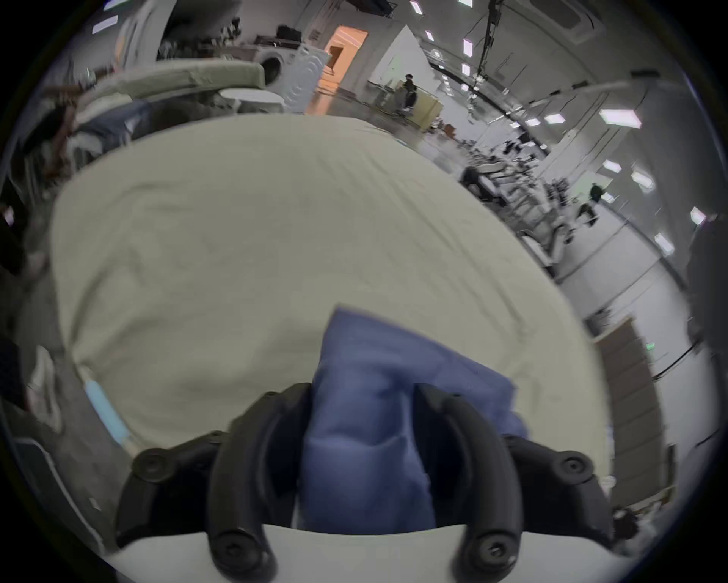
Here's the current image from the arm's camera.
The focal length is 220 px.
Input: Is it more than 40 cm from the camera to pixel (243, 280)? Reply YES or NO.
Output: NO
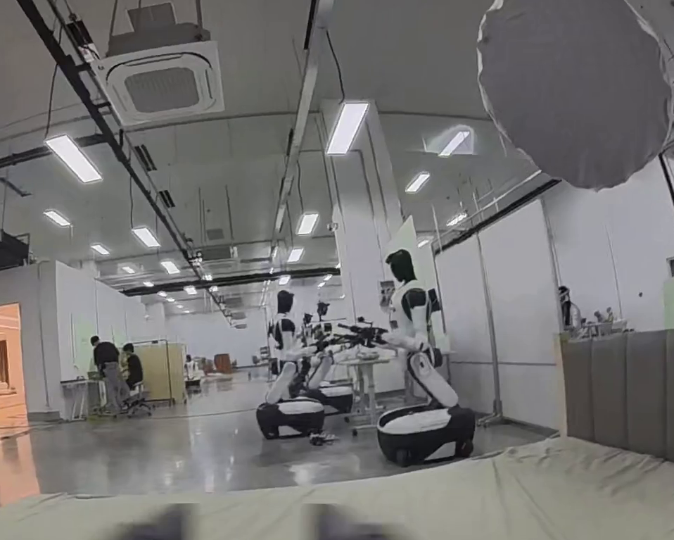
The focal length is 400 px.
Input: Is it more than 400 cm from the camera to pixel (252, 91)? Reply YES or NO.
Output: YES
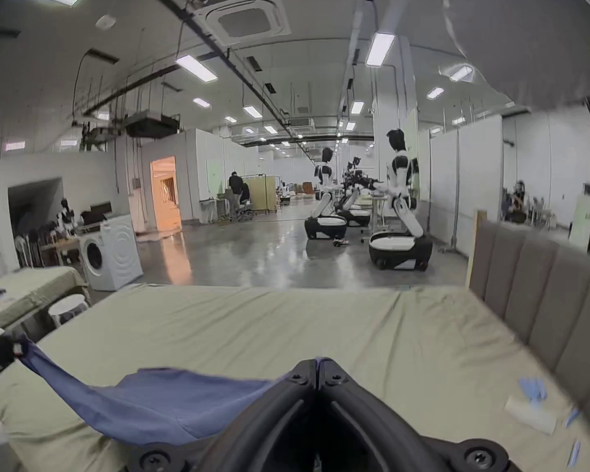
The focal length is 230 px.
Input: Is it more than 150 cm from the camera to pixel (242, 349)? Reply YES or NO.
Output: NO
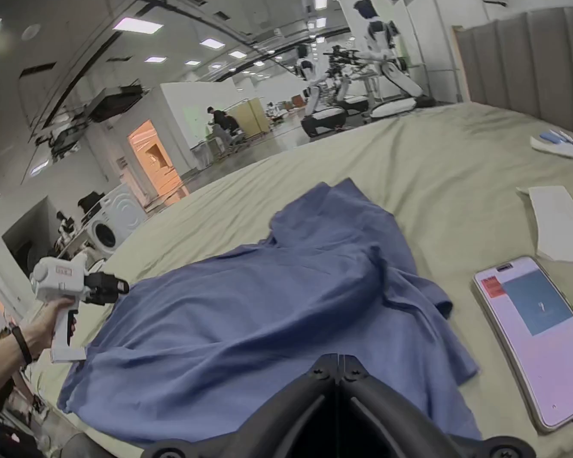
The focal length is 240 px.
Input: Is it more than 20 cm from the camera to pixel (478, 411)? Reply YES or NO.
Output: NO
